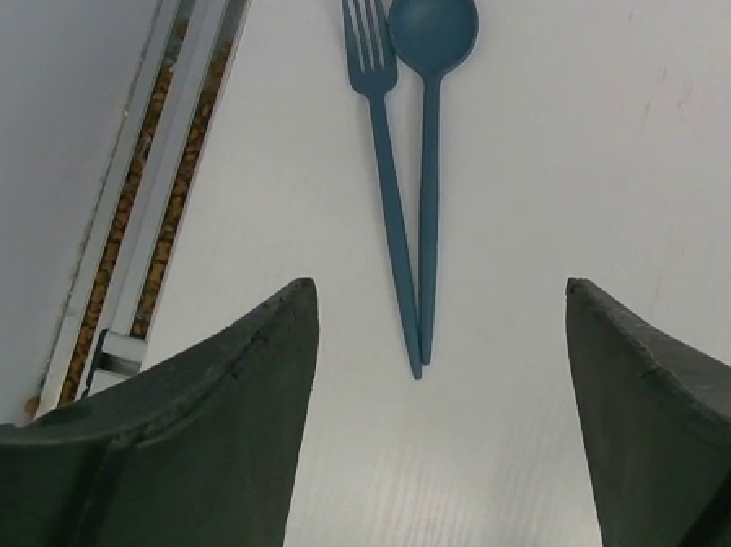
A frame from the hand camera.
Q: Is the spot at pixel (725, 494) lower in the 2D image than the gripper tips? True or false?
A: true
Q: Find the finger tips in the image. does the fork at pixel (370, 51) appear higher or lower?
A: higher
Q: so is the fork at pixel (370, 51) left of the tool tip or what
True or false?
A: true
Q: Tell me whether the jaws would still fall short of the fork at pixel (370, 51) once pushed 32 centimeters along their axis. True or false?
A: false
